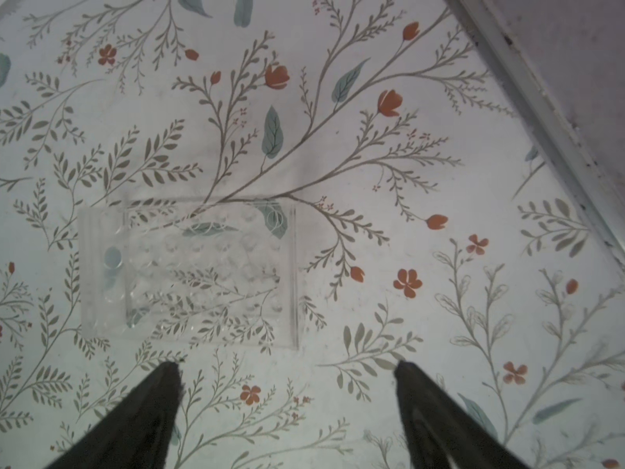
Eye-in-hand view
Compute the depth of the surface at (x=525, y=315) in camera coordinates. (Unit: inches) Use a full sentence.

The z-distance from the camera to the surface at (x=525, y=315) is 6.7 inches.

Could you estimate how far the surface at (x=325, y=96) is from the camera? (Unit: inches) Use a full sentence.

Looking through the camera, the surface at (x=325, y=96) is about 6.7 inches away.

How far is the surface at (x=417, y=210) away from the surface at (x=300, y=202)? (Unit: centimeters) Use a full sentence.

The Euclidean distance from the surface at (x=417, y=210) to the surface at (x=300, y=202) measures 7.4 centimeters.

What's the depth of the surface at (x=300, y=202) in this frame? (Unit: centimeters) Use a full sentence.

The surface at (x=300, y=202) has a depth from the camera of 17.4 centimeters.

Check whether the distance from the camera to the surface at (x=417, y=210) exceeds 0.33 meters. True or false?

false

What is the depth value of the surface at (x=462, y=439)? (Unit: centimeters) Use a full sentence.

The camera is separated from the surface at (x=462, y=439) by 6.6 centimeters.

